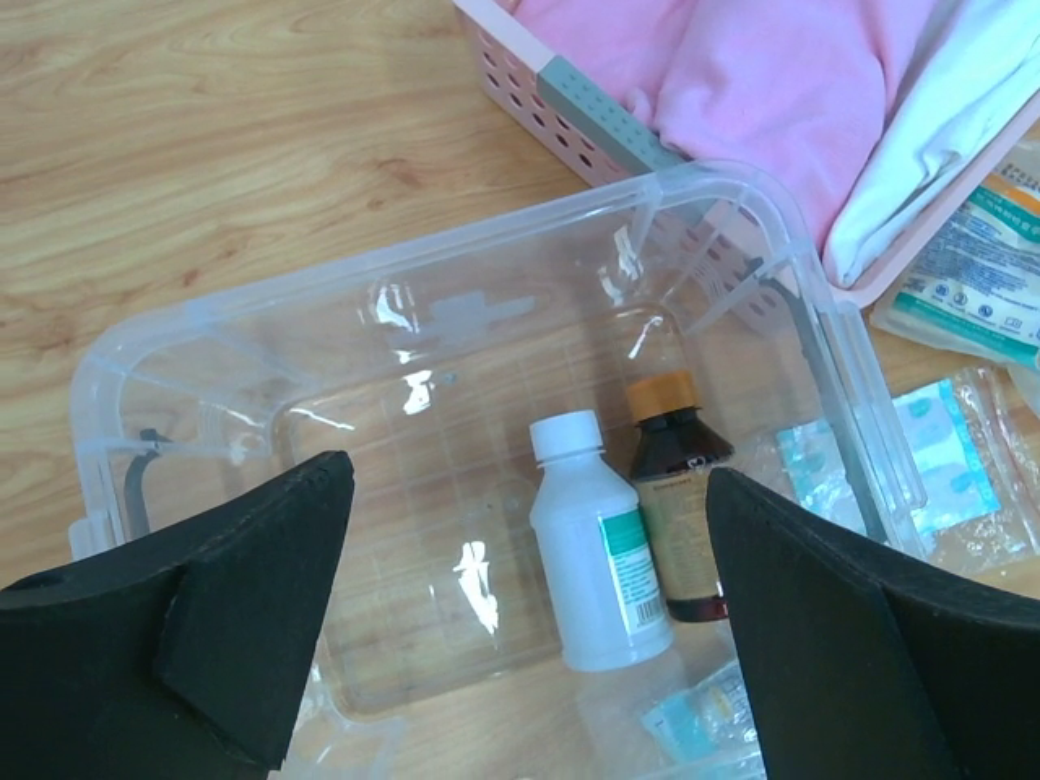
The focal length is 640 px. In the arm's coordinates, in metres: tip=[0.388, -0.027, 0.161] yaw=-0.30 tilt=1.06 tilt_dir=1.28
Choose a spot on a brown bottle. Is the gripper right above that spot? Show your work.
Brown bottle: pixel (676, 450)
Where the gripper would land: (534, 493)
Offset right in the image ~ 0.056 m
Offset up in the image ~ 0.017 m
Image right, in the arm's axes = (cos(yaw), sin(yaw)) = (cos(-0.30), sin(-0.30)) = (0.955, -0.296)
Image up, in the arm's axes = (-sin(yaw), cos(yaw)) = (0.296, 0.955)
Move = offset right * image right + offset up * image up = 0.056 * (0.955, -0.296) + 0.017 * (0.296, 0.955) = (0.059, 0.000) m
New position = tip + move = (0.388, -0.027) + (0.059, 0.000) = (0.447, -0.027) m
Distance to move = sqrt(0.059**2 + 0.000**2) = 0.059 m
Lined up (within 0.02 m)? 0.059 >= 0.02, so no
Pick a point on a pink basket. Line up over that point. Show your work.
Pink basket: pixel (511, 57)
Where the gripper would land: (534, 493)
Offset right in the image ~ -0.013 m
Offset up in the image ~ 0.166 m
Image right, in the arm's axes = (cos(yaw), sin(yaw)) = (cos(-0.30), sin(-0.30)) = (0.955, -0.296)
Image up, in the arm's axes = (-sin(yaw), cos(yaw)) = (0.296, 0.955)
Move = offset right * image right + offset up * image up = -0.013 * (0.955, -0.296) + 0.166 * (0.296, 0.955) = (0.037, 0.162) m
New position = tip + move = (0.388, -0.027) + (0.037, 0.162) = (0.425, 0.135) m
Distance to move = sqrt(0.037**2 + 0.162**2) = 0.166 m
Lined up to begin with (within 0.02 m)? 0.166 >= 0.02, so no
